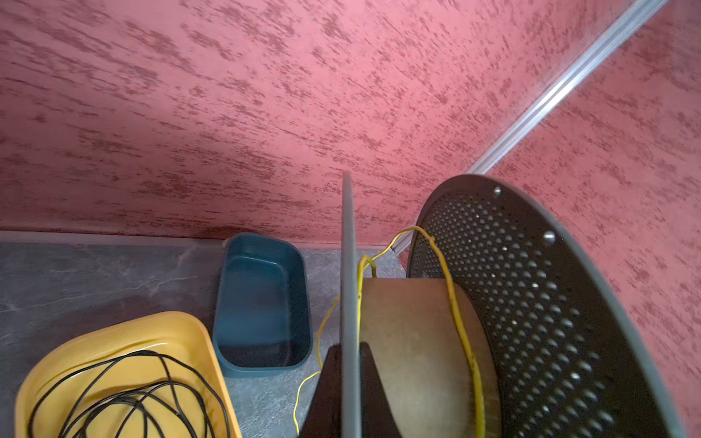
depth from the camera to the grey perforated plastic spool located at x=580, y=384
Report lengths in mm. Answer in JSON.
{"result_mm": 67}

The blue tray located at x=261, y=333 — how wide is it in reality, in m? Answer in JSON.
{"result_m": 0.165}

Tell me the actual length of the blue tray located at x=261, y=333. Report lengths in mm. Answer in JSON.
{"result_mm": 250}

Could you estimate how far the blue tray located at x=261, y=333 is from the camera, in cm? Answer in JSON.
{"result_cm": 45.5}

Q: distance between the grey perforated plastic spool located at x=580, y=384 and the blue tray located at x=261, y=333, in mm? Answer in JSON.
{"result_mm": 475}

